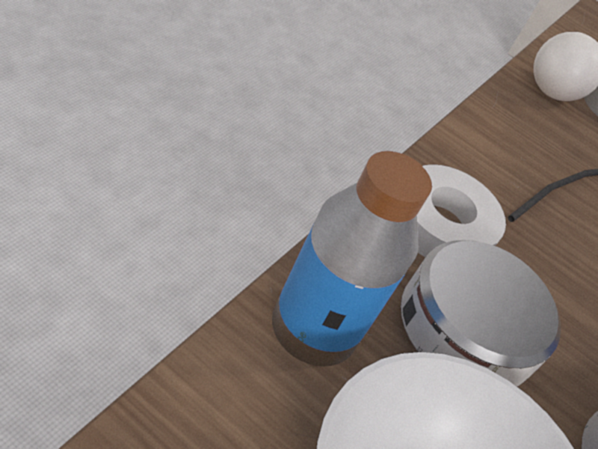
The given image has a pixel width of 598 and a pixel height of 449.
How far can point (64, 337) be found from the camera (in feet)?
4.196

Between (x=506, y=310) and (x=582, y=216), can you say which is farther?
(x=582, y=216)

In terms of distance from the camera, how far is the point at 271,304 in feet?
1.294

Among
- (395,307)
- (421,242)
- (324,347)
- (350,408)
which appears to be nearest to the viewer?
(350,408)

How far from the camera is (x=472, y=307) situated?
0.388 m

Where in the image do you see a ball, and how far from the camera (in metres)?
(567, 66), 0.585 metres

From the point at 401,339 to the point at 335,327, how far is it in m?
0.069

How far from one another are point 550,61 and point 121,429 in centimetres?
45.2

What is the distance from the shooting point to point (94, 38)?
184.1 cm

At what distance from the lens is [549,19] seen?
227.7 centimetres

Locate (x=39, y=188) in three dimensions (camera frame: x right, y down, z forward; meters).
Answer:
(-0.529, -0.074, 1.478)

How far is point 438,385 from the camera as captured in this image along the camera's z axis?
35.2 centimetres

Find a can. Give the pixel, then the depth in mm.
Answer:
(481, 309), 389 mm

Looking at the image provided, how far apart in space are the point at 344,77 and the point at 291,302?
175.7cm

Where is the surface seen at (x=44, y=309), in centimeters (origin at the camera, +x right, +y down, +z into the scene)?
(-45.8, 15.3, 130.3)

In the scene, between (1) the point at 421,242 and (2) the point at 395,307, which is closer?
(2) the point at 395,307

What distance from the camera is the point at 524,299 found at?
15.87 inches

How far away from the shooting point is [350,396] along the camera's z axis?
323 millimetres

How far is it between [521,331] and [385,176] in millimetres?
139
